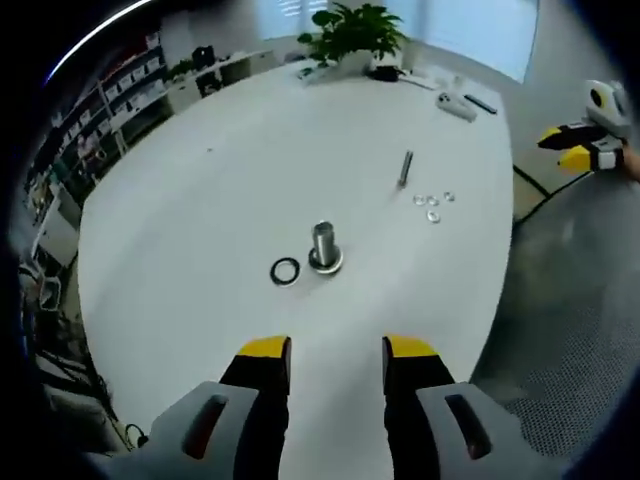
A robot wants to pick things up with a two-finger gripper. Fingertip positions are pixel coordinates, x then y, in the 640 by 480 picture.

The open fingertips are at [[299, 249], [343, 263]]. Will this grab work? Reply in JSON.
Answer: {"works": true}

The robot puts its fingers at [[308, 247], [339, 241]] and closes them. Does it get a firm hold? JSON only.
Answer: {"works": true}

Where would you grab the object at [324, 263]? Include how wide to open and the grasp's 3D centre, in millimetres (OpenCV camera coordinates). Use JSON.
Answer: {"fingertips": [[306, 263], [335, 228]], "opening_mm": 48, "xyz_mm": [-11, 2, 204]}

